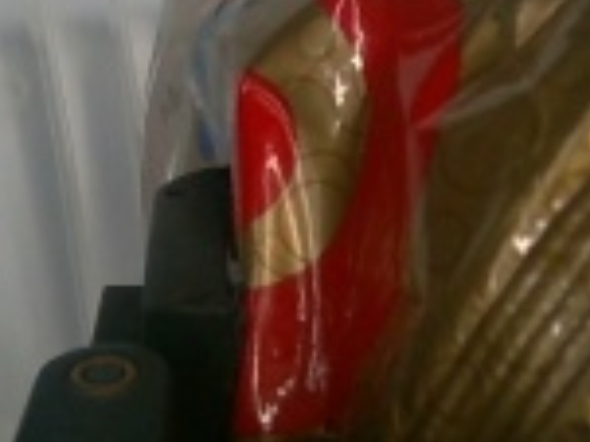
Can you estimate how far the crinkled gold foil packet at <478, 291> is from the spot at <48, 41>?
232 millimeters
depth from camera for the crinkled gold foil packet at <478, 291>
62 millimeters
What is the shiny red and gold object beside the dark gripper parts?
A plastic packet
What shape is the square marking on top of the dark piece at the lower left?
Round
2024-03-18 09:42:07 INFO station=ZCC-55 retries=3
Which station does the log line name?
The log line names station ZCC-55.
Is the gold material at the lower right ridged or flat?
Ridged
